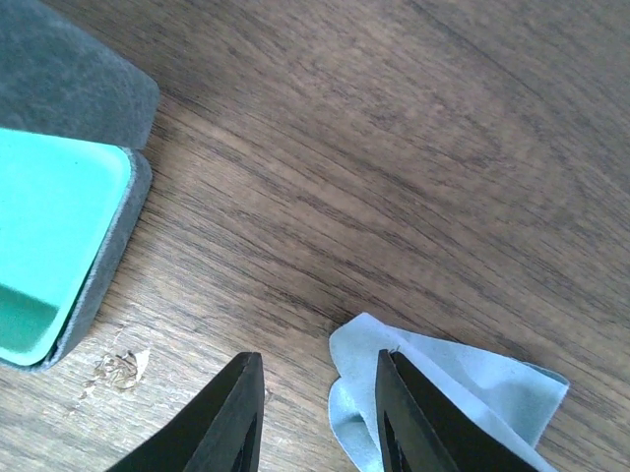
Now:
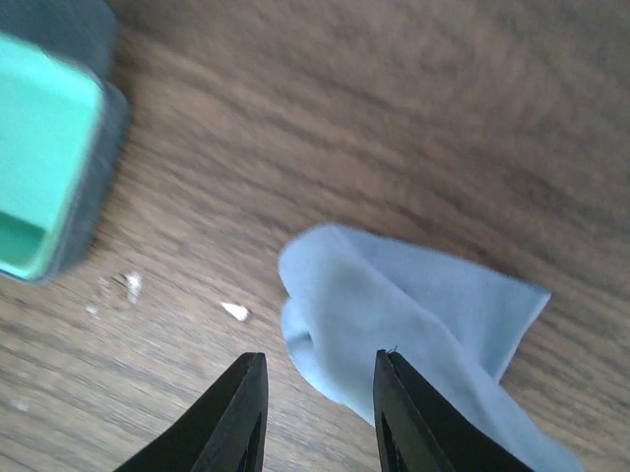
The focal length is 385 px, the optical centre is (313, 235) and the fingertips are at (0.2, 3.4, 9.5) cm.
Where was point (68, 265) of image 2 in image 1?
[71, 345]
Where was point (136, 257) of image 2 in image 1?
[146, 332]
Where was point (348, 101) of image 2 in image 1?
[381, 183]
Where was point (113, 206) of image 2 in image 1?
[123, 277]
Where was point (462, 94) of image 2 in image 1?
[488, 185]
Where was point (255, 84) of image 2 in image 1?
[289, 159]
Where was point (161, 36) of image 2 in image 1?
[195, 106]
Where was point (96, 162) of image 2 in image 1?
[117, 237]
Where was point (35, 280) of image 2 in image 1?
[34, 366]
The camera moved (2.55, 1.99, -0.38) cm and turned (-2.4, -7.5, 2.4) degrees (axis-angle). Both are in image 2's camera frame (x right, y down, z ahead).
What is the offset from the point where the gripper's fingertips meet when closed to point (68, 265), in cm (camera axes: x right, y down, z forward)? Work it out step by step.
Match in image 1: (71, 345)
Lens distortion: small
Corrected for the turn = (71, 345) rotated by (2.4, 7.5, -2.4) degrees = (142, 329)
Disparity in x = 142 - 68 = 74 px
Pixels from centre = 142 - 313 = -171 px
Depth = (focal length × move right - pixels from centre × move ahead) / disparity = (385 × 2.55 - (-171) × (-0.38)) / 74 = (981.75 - 64.98) / 74 = 916.77 / 74 = 12.4 cm
Right of the camera = (x - centre x) × depth / focal length = (68 - 313) × 12.4 / 385 = -7.9 cm
Down from the camera = (y - centre y) × depth / focal length = (265 - 235) × 12.4 / 385 = 1.0 cm
From the fingertips = (right, down, depth) - fingertips = (-7.9, 1.0, 12.4) - (0.2, 3.4, 9.5) = (-8.1, -2.4, 2.9) cm
Between the fingers? no
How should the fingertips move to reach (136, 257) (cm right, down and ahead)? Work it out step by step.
Match in image 1: (146, 332)
Lens distortion: small
Corrected for the turn = (146, 332) rotated by (2.4, 7.5, -2.4) degrees = (208, 317)
Disparity in x = 208 - 136 = 72 px
Pixels from centre = 208 - 313 = -105 px
Depth = (focal length × move right - pixels from centre × move ahead) / disparity = (385 × 2.55 - (-105) × (-0.38)) / 72 = (981.75 - 39.9) / 72 = 941.85 / 72 = 13.1 cm
Right of the camera = (x - centre x) × depth / focal length = (136 - 313) × 13.1 / 385 = -6.0 cm
Down from the camera = (y - centre y) × depth / focal length = (257 - 235) × 13.1 / 385 = 0.7 cm
From the fingertips = (right, down, depth) - fingertips = (-6.0, 0.7, 13.1) - (0.2, 3.4, 9.5) = (-6.2, -2.7, 3.6) cm
Between the fingers? no
